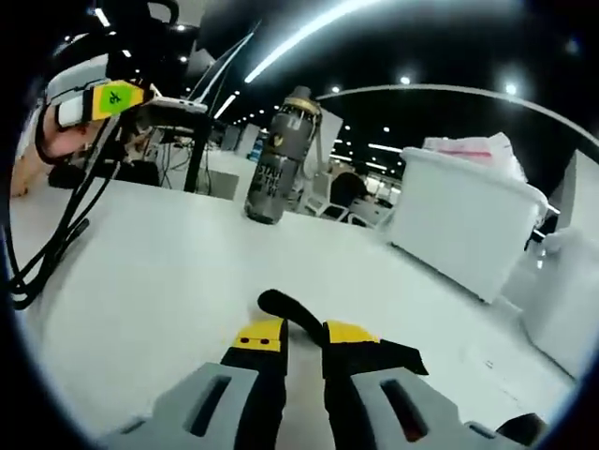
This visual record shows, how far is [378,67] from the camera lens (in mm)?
2206

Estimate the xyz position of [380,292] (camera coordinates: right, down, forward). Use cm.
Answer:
(8.7, 8.2, 22.2)

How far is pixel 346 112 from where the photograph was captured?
168.48 inches

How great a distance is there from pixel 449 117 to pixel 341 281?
3911mm

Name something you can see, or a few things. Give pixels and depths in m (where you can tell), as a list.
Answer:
- white worktop (160, 281): 0.108 m
- black Velcro strap (281, 307)

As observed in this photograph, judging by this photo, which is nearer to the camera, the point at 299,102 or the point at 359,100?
the point at 299,102

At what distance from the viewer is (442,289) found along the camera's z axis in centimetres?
30.6

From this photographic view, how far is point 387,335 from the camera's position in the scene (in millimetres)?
143

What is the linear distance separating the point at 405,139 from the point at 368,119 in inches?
41.92

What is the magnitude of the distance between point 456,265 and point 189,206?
54.1 cm

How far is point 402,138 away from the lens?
13.879 feet

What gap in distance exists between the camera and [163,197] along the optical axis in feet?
0.846

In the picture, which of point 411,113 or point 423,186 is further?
point 411,113

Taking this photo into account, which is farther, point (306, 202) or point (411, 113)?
point (411, 113)

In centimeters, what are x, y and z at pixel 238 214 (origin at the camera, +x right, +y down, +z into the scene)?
(-12.0, -1.9, 31.7)

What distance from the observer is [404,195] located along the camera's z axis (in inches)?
18.87

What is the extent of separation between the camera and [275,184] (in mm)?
299

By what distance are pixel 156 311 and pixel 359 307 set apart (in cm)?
17.0
